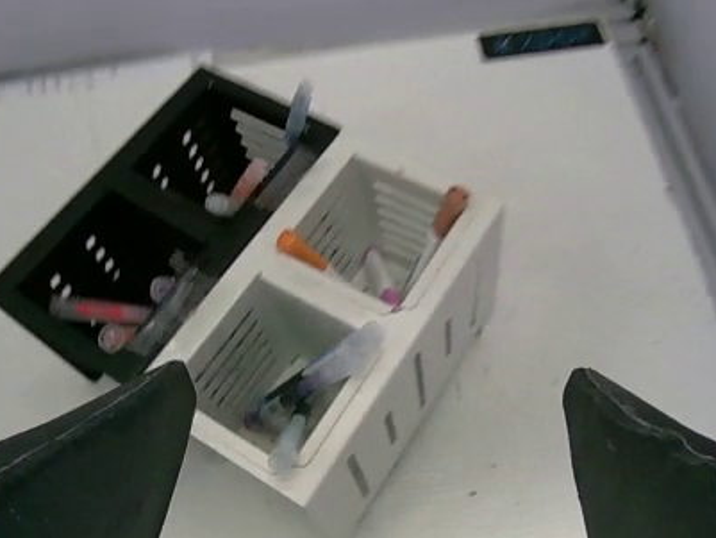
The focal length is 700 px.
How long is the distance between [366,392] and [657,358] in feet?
0.767

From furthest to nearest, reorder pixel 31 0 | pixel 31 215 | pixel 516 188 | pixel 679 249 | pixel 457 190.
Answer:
pixel 31 0
pixel 31 215
pixel 516 188
pixel 679 249
pixel 457 190

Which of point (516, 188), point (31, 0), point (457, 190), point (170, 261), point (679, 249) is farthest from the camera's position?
point (31, 0)

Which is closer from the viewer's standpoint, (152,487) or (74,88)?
(152,487)

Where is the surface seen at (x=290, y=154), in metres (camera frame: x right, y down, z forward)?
(-0.038, -0.065, 0.405)

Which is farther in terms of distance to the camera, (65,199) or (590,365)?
(65,199)

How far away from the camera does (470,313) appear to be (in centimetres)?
42.3

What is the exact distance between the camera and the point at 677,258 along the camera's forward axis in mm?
490

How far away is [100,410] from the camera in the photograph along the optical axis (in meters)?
0.116

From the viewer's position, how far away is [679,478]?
0.087 metres

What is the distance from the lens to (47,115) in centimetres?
62.9

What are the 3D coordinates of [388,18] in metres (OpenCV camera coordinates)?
(0.029, -0.231, 0.659)

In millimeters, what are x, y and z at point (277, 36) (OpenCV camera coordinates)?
(-73, -215, 666)

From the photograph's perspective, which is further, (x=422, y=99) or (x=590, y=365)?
(x=422, y=99)

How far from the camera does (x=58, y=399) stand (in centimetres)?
48.9

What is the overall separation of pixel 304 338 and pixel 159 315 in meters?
0.089

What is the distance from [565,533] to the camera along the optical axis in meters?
0.404

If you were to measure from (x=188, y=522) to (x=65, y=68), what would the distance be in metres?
0.451

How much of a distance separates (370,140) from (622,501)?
0.489 metres

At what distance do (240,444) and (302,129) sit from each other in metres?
0.185

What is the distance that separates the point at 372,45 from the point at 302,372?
0.368 meters

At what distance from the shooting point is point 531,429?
1.441ft

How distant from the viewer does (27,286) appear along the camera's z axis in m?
0.388
